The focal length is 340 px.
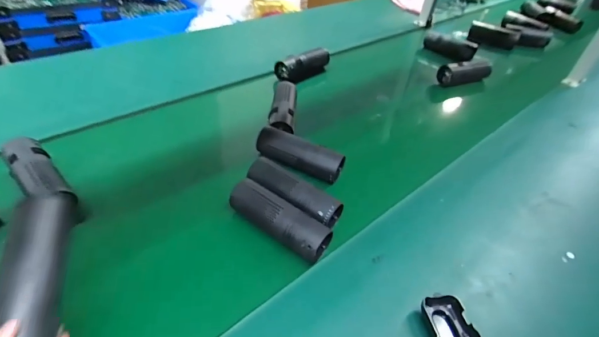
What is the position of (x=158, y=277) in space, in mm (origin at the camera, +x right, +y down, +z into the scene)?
(-230, 177, 559)

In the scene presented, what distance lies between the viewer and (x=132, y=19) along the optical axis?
1649mm

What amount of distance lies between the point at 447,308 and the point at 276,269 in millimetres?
260

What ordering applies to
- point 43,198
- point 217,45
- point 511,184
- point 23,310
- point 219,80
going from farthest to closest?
point 217,45 → point 219,80 → point 511,184 → point 43,198 → point 23,310

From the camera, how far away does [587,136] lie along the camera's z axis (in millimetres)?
1194

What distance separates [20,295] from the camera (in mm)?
318

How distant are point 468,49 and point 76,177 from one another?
114.8cm

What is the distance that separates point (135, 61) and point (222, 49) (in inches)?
10.27

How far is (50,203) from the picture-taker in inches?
13.88

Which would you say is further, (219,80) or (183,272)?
(219,80)

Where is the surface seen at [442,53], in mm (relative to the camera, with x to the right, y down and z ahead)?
(496, -398, 1193)

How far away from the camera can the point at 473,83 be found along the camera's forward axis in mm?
1036

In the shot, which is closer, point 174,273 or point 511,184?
point 174,273

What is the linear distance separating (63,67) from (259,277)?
25.09 inches

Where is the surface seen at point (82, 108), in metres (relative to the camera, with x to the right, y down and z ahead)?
(-0.463, -0.128, 0.733)

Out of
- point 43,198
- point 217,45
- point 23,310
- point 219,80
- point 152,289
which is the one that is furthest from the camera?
point 217,45

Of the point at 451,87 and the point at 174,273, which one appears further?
the point at 451,87

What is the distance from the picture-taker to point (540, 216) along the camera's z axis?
2.107ft

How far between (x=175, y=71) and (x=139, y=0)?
1.25 metres

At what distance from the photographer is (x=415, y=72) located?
1.48 m

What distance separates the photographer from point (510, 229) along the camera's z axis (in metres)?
0.62

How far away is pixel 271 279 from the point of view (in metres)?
0.56

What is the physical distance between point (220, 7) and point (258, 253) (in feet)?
5.23
